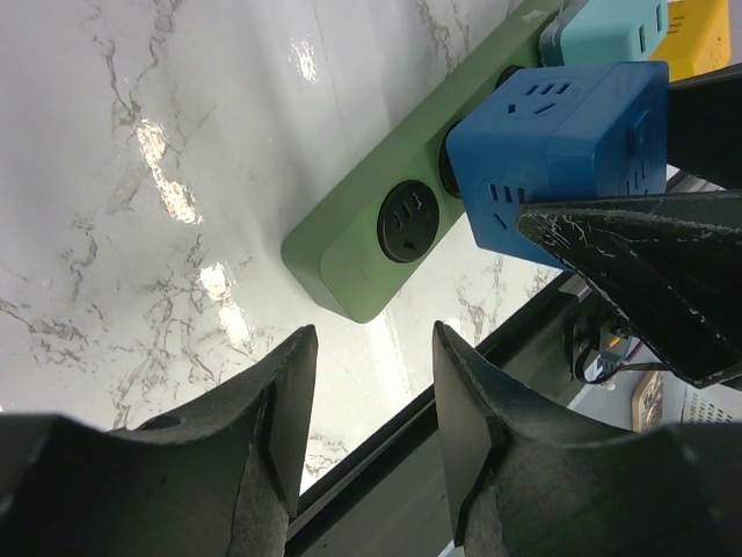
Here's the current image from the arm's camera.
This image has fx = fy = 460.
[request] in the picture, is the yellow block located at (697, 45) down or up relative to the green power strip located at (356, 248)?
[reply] up
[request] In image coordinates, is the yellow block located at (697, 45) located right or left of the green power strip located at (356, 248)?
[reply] right
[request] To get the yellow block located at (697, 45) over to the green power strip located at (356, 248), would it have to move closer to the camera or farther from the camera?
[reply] closer
